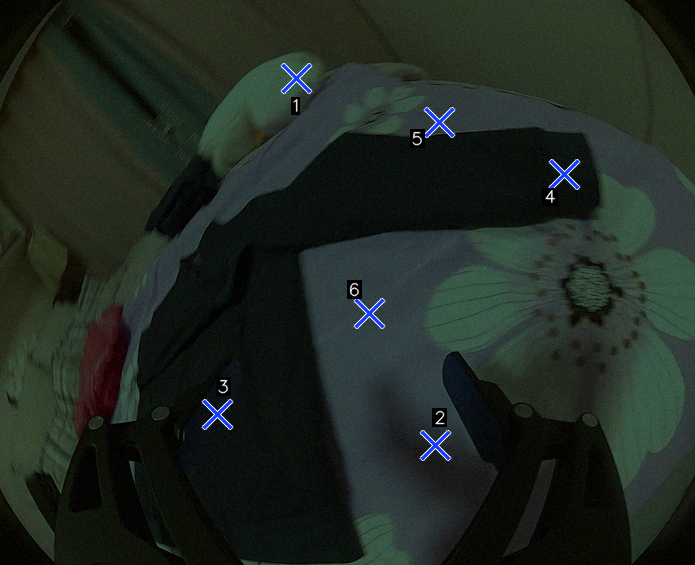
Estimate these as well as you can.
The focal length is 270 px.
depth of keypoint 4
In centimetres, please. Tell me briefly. Depth: 15.0 cm.
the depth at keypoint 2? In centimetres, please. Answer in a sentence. Its depth is about 13.9 cm.
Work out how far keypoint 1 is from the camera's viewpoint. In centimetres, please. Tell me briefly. Depth: 58.4 cm.
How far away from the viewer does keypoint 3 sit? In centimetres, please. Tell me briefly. About 8.5 cm.
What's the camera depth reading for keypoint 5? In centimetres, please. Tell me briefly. About 32.1 cm from the camera.
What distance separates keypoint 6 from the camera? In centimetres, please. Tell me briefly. Estimated at 22.5 cm.
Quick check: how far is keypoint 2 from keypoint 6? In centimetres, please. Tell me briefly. Just about 12.0 cm.
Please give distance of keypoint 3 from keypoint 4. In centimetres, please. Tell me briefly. About 27.4 cm apart.
